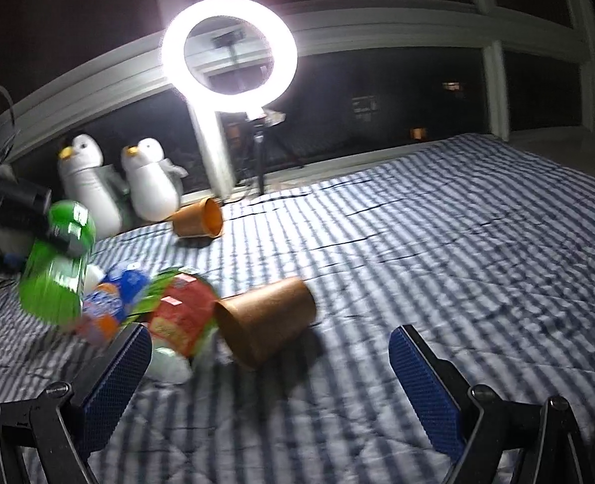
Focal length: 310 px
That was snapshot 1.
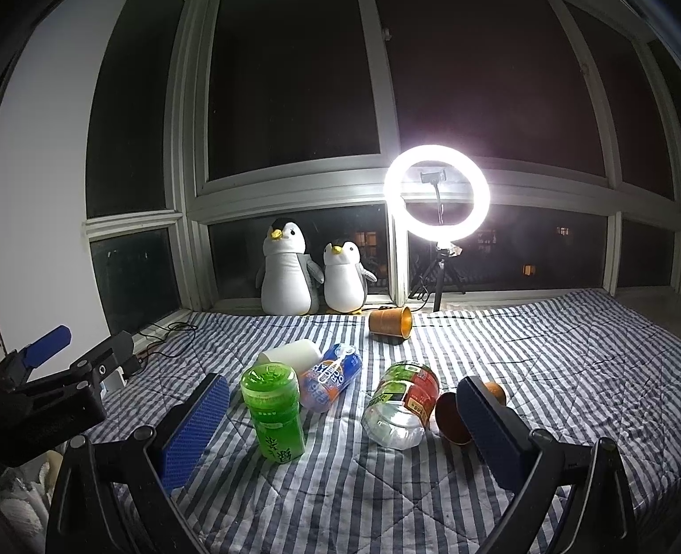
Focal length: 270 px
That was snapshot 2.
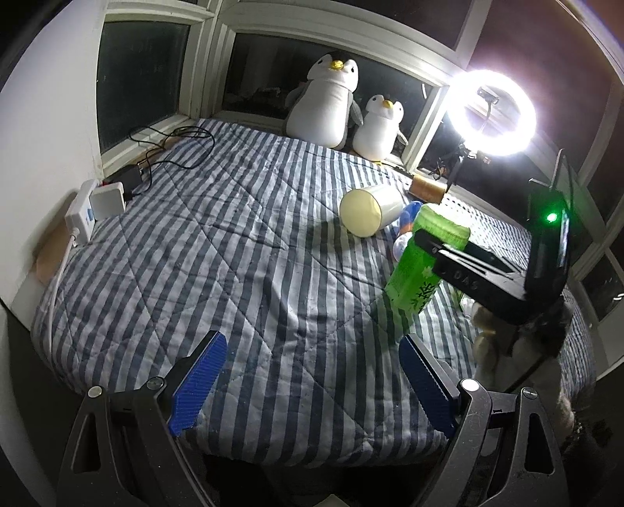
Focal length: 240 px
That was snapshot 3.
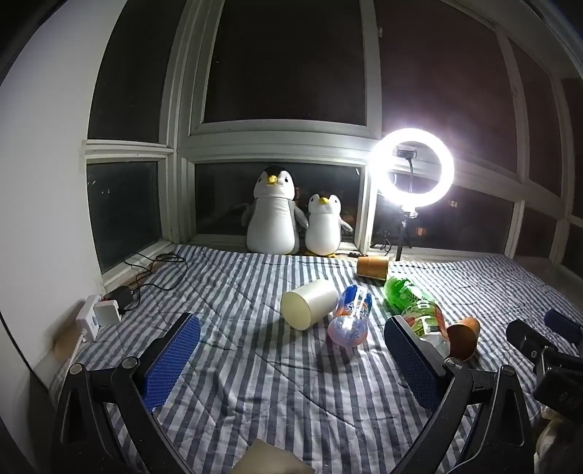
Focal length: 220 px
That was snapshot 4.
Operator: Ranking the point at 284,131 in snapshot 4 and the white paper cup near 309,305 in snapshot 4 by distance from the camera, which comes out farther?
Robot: the point at 284,131 in snapshot 4
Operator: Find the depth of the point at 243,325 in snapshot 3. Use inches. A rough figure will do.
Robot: about 9 inches
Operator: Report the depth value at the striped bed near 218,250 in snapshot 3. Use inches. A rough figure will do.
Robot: about 11 inches
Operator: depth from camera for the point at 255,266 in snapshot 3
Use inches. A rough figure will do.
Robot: about 11 inches
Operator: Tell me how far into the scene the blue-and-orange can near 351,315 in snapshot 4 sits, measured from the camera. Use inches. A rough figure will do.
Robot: about 13 inches
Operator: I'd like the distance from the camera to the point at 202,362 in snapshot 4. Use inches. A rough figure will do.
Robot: about 11 inches
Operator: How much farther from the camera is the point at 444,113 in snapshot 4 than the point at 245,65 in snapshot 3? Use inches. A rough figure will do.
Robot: 3 inches
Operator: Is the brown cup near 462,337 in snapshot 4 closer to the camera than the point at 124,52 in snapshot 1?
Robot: yep
